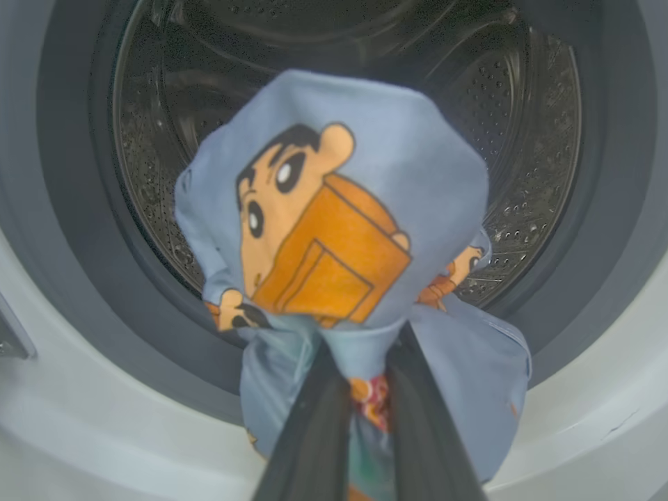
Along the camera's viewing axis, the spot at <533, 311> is 0.215 m out.
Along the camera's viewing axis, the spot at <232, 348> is 0.253 m out.
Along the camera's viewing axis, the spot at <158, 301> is 0.225 m out.
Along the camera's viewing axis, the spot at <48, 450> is 0.223 m out.
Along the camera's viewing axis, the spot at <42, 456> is 0.227 m out.
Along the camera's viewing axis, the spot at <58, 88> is 0.141 m out.
